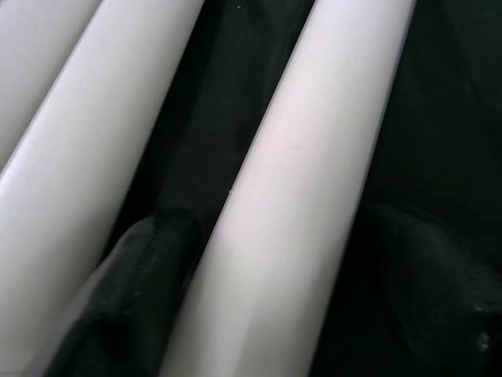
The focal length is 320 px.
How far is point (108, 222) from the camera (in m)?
0.087
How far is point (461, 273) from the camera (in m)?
0.061
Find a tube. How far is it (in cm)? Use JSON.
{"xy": [249, 318], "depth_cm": 7.1}
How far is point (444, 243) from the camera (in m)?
0.067
